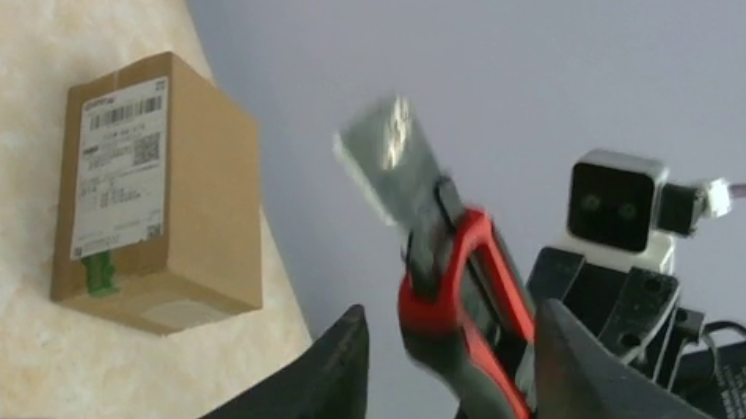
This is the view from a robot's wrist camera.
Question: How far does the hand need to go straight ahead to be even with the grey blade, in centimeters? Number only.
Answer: 1.1

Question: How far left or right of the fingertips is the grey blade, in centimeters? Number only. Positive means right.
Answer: -0.9

